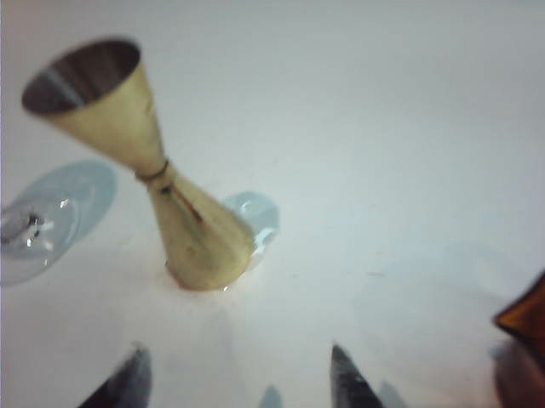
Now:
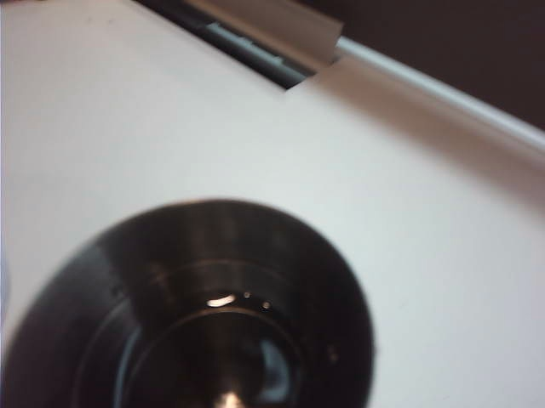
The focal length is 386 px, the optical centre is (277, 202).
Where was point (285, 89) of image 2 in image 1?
out of view
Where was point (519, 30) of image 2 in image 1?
out of view
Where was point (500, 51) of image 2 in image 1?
out of view
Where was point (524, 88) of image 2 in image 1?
out of view
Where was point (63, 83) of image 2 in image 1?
out of view
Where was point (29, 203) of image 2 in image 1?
out of view
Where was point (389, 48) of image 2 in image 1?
out of view
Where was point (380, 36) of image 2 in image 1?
out of view
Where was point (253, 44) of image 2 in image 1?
out of view
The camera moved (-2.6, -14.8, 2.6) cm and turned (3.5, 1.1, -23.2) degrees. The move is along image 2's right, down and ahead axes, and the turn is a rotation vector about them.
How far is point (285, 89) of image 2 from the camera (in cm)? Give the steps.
In image 1: out of view, so can't triangulate
Depth by eye ≈ 48.2 cm
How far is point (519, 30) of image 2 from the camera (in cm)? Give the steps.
In image 1: out of view, so can't triangulate
Depth by eye ≈ 39.0 cm
